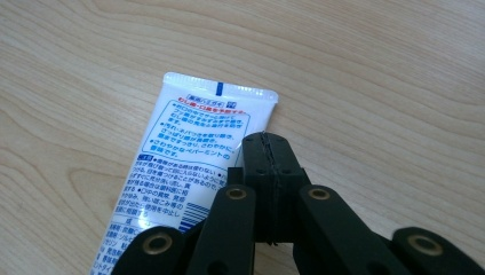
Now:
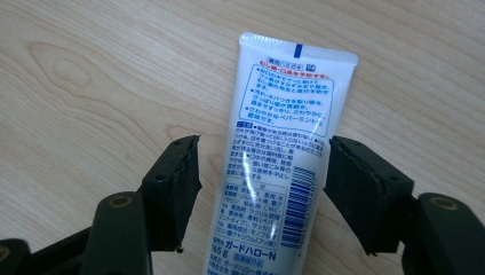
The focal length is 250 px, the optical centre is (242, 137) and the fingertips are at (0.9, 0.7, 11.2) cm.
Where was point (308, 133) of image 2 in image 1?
[211, 166]
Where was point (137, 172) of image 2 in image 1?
[28, 225]
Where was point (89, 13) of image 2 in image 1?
[9, 65]
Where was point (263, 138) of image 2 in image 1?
[161, 171]
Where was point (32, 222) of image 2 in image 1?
out of view
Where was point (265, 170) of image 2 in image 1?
[154, 206]
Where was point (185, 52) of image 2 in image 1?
[99, 95]
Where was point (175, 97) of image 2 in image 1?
[83, 140]
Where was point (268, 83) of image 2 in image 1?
[182, 117]
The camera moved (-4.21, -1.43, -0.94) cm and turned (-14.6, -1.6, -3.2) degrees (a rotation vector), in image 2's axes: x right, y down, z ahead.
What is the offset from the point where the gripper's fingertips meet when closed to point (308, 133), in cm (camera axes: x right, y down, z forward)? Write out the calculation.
Match in image 1: (211, 166)
Lens distortion: small
Corrected for the turn = (211, 166) rotated by (14.6, 1.6, 3.2) degrees = (218, 100)
Parallax in x = 218 − 308 = -90 px
Pixels from centre = 218 − 242 = -24 px
Depth = (focal length × move right − pixels from centre × move ahead) ÷ parallax = (250 × (-4.21) − (-24) × (-0.94)) ÷ (-90) = (-1052.5 − 22.56) ÷ (-90) = -1075.06 ÷ (-90) = 11.9 cm
Right of the camera = (x − centre x) × depth ÷ focal length = (308 − 242) × 11.9 ÷ 250 = 3.1 cm
Down from the camera = (y − centre y) × depth ÷ focal length = (133 − 137) × 11.9 ÷ 250 = -0.2 cm
From the fingertips = (right, down, depth) − fingertips = (3.1, -0.2, 11.9) − (0.9, 0.7, 11.2) = (2.2, -0.9, 0.7) cm
Between the fingers? maybe
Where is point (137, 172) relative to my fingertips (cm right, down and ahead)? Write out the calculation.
Match in image 1: (28, 225)
Lens distortion: small
Corrected for the turn = (28, 225) rotated by (14.6, 1.6, 3.2) degrees = (47, 146)
Parallax in x = 47 − 137 = -90 px
Pixels from centre = 47 − 242 = -195 px
Depth = (focal length × move right − pixels from centre × move ahead) ÷ parallax = (250 × (-4.21) − (-195) × (-0.94)) ÷ (-90) = (-1052.5 − 183.3) ÷ (-90) = -1235.8 ÷ (-90) = 13.7 cm
Right of the camera = (x − centre x) × depth ÷ focal length = (137 − 242) × 13.7 ÷ 250 = -5.8 cm
Down from the camera = (y − centre y) × depth ÷ focal length = (172 − 137) × 13.7 ÷ 250 = 1.9 cm
From the fingertips = (right, down, depth) − fingertips = (-5.8, 1.9, 13.7) − (0.9, 0.7, 11.2) = (-6.7, 1.2, 2.5) cm
Between the fingers? no
